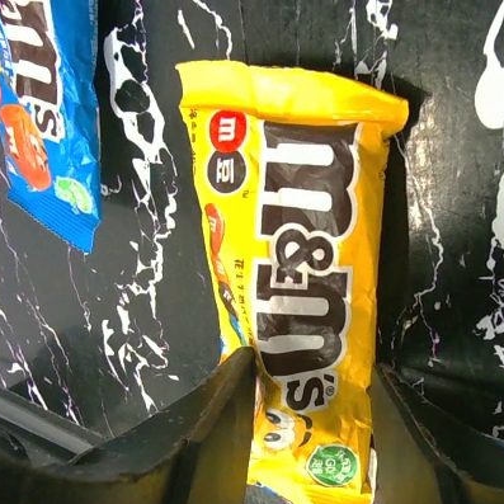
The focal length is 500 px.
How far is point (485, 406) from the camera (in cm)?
14.6
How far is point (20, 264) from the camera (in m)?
0.262
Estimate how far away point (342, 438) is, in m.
0.146
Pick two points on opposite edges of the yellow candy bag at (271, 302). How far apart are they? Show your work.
Real span ≈ 12.2 cm
Edges: (254, 482), (294, 68)
Apparent span = √((294 - 254)² + (482 - 68)²) = 416 px
